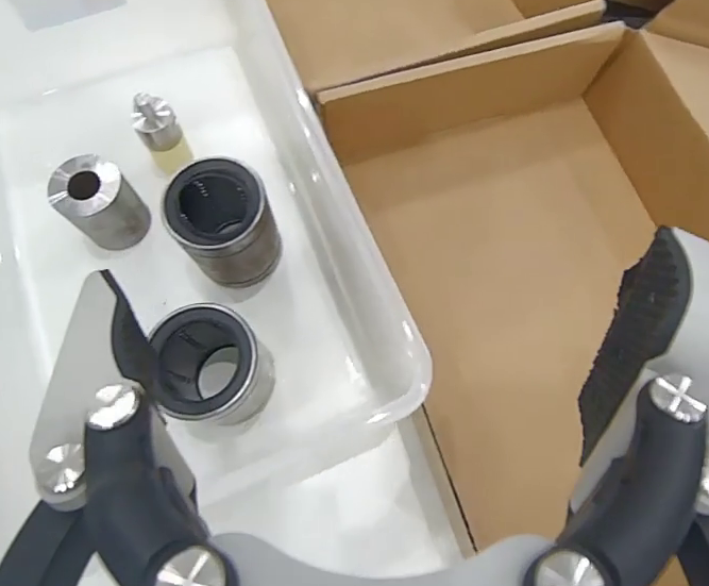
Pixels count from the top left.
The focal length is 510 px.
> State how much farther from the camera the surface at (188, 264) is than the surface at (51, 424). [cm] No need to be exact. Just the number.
23
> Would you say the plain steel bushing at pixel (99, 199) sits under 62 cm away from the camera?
Yes.
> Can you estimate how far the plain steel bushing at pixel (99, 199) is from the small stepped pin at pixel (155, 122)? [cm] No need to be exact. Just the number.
5
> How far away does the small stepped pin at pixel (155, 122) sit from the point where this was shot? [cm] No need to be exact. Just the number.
29
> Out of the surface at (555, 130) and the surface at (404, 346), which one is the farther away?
surface at (555, 130)
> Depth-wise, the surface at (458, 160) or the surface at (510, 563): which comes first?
surface at (510, 563)
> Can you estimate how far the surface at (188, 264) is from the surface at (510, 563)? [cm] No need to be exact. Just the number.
29
